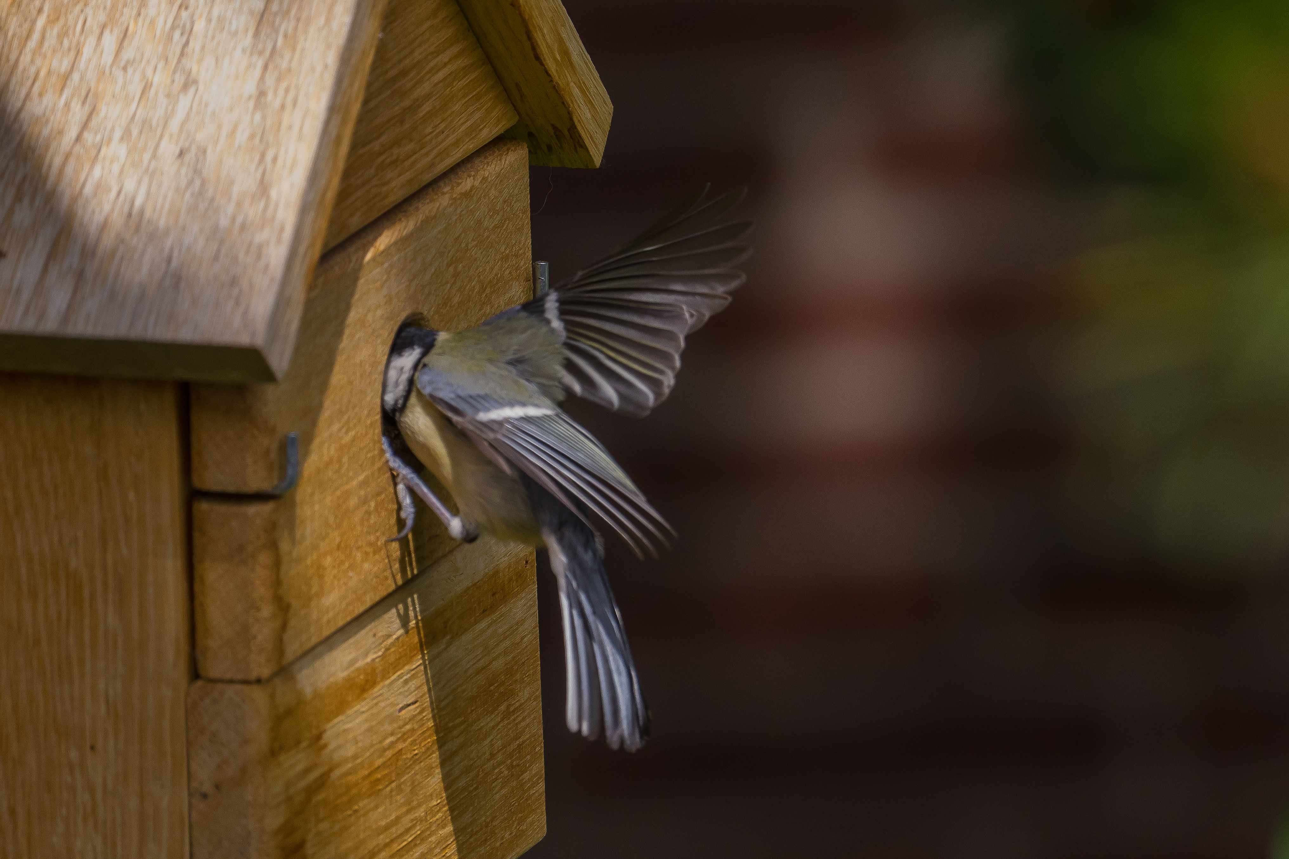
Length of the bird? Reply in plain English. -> A ruler laid along the bird would read about 13 cm.
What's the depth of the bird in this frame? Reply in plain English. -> From where the picture was taken, the bird is about 51 cm away.
